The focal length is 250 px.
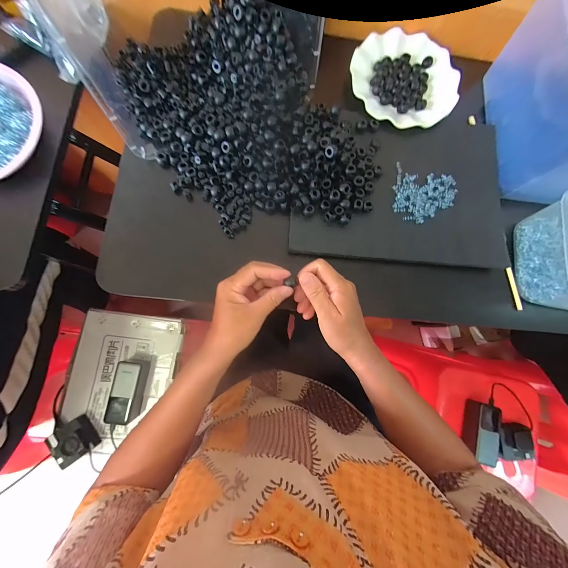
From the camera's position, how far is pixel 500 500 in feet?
0.79

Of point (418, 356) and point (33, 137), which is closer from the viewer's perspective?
point (33, 137)

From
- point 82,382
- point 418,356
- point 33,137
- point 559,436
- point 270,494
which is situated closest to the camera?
point 270,494

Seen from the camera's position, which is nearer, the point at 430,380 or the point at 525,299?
the point at 525,299

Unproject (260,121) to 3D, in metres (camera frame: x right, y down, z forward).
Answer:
(-0.034, -0.235, 0.360)

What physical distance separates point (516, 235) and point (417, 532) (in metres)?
0.44

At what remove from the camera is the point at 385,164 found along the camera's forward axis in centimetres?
39.9

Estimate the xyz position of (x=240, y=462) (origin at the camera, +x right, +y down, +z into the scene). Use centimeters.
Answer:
(-4.2, 17.6, 24.5)

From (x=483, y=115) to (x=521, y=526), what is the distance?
587 mm

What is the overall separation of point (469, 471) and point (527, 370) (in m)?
1.10

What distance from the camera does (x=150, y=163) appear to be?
0.38 meters

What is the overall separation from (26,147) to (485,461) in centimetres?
102.5

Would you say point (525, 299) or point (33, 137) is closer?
point (33, 137)

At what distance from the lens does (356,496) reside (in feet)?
0.69

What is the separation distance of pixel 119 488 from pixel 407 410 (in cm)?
32.9

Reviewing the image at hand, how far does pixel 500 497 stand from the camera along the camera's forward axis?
24.4 cm

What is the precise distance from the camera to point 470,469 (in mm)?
283

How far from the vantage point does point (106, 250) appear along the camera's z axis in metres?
0.34

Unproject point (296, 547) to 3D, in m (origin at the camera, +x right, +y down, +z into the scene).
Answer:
(0.008, 0.183, 0.172)

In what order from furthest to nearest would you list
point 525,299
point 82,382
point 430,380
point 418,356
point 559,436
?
point 559,436, point 418,356, point 430,380, point 82,382, point 525,299

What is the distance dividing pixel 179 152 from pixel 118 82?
0.14 metres

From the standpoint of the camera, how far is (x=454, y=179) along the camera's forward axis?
0.40 meters

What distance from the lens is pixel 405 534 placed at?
0.601ft
